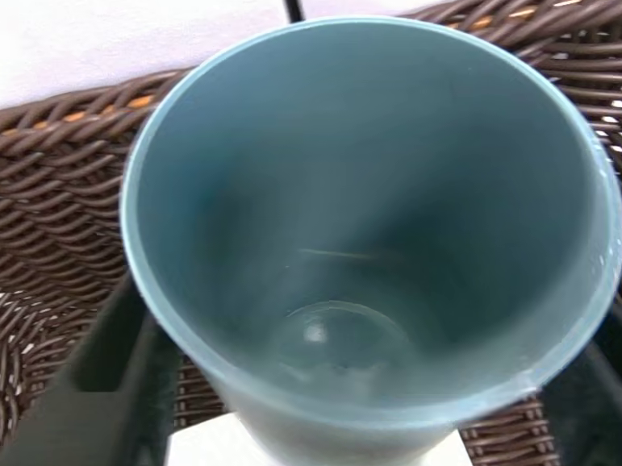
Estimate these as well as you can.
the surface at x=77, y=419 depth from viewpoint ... 7.4 centimetres
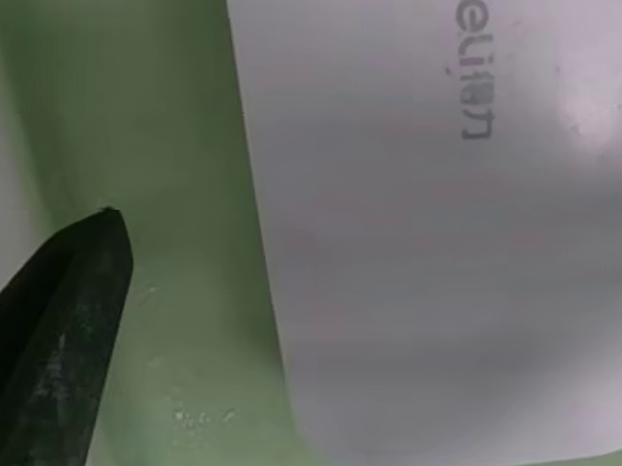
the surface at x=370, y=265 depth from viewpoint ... 13.4 centimetres
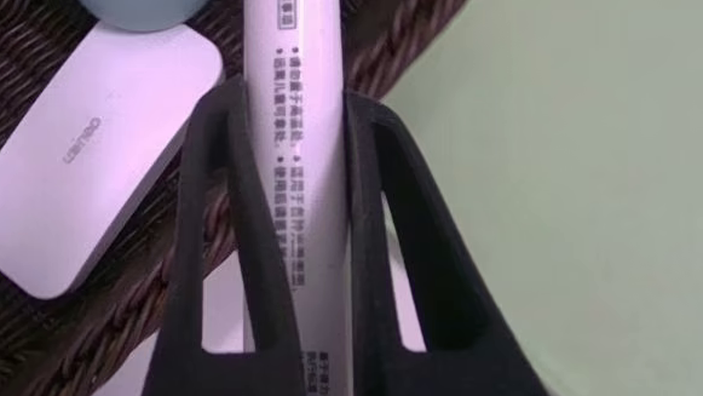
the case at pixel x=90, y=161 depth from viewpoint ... 31.6 centimetres
